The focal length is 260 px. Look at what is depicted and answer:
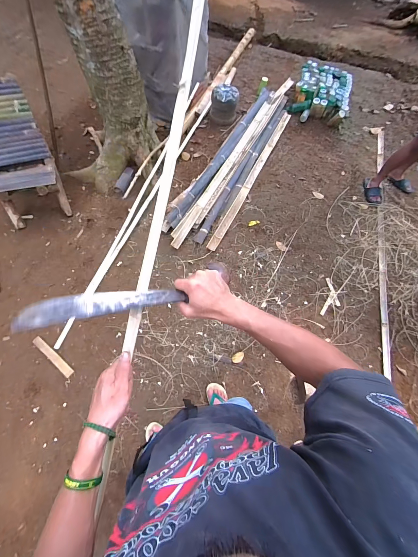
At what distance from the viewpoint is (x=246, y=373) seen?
148.3 centimetres

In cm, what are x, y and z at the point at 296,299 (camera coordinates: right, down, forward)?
(57.0, 13.6, 169.8)

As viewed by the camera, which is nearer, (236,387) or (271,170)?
(236,387)

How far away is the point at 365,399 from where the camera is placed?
0.323 m

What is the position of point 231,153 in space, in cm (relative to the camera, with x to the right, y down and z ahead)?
(18.7, -102.4, 212.5)

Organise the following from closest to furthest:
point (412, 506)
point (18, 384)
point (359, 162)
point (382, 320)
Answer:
1. point (412, 506)
2. point (18, 384)
3. point (382, 320)
4. point (359, 162)

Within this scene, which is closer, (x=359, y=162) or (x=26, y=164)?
(x=26, y=164)

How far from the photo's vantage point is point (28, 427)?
1345 mm

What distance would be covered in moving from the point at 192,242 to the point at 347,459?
1.677 metres

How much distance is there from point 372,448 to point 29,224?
7.622 ft

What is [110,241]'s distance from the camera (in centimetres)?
185.2

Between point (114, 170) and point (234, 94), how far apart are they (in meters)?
1.206

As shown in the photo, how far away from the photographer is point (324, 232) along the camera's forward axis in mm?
1938

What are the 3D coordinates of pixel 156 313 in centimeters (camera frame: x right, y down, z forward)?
(-33.2, 22.3, 164.0)

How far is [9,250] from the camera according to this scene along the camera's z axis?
1.805 m

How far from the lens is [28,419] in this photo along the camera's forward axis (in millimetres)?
1363

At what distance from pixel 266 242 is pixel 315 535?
1.760 meters

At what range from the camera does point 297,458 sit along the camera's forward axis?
0.887 feet

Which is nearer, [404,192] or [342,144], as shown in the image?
[404,192]

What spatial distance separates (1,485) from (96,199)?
1821 millimetres

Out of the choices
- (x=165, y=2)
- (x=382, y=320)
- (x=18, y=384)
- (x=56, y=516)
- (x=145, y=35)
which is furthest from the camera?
(x=145, y=35)

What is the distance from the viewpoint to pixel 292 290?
67.90 inches

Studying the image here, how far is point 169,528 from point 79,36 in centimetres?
218.1
